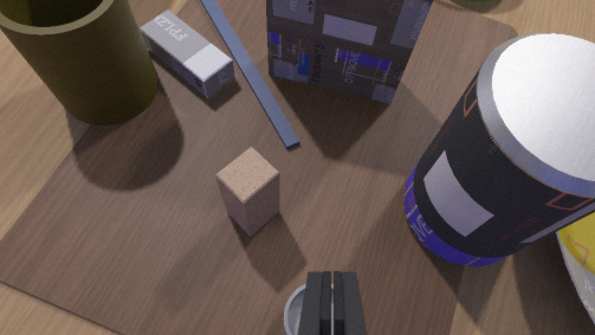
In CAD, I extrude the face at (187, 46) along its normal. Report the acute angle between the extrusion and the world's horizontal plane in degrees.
90
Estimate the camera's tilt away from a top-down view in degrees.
27
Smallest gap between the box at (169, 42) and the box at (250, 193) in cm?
7.1
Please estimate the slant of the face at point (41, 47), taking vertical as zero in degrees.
0
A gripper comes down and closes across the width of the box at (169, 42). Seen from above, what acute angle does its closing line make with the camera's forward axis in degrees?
42
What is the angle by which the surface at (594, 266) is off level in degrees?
0
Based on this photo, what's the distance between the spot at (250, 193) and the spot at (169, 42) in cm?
13.5
